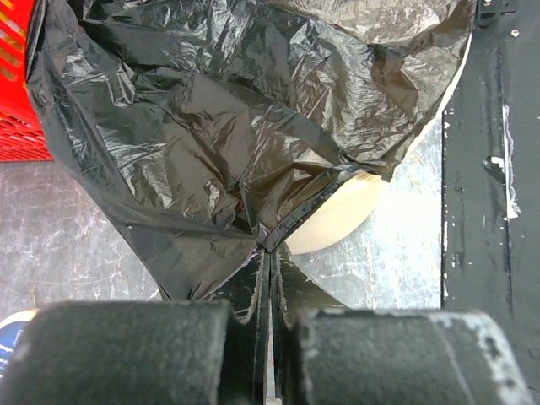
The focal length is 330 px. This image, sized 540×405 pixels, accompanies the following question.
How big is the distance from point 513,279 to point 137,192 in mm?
355

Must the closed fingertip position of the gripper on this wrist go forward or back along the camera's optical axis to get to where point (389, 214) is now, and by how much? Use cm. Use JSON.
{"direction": "forward", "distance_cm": 21.6}

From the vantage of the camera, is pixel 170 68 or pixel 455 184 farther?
pixel 455 184

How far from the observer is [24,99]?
0.999ft

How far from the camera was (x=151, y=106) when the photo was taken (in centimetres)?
15.7

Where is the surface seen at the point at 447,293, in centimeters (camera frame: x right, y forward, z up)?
(17.5, 33.3, -9.1)

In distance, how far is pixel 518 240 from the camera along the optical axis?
1.087ft

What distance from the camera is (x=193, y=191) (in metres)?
0.15

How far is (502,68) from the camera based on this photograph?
381 millimetres

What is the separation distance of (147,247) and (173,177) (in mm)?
42

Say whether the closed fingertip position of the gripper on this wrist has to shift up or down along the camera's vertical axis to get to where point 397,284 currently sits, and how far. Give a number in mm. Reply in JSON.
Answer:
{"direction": "down", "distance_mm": 65}

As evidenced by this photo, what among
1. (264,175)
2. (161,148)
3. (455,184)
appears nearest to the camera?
(264,175)

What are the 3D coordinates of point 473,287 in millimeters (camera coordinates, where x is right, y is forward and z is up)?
(200, 330, -84)

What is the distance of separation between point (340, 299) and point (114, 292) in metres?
0.27

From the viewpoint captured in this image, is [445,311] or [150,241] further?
[150,241]

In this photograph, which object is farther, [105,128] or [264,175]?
[105,128]

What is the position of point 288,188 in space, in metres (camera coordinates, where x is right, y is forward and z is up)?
(0.005, 0.127, 0.006)

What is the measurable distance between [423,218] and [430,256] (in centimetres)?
4.1

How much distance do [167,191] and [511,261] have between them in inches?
13.51

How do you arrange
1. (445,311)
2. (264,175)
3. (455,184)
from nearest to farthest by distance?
(445,311) → (264,175) → (455,184)

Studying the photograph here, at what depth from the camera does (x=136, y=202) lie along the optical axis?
0.15 meters

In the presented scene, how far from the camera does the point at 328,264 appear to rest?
364 millimetres

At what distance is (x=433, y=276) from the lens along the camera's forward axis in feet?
1.12

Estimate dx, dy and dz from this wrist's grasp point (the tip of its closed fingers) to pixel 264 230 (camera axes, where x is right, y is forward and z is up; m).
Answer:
(-0.002, -0.020, 0.009)

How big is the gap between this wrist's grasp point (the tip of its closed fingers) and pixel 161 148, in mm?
68

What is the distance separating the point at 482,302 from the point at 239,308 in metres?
0.34

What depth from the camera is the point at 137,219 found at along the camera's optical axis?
0.523 feet
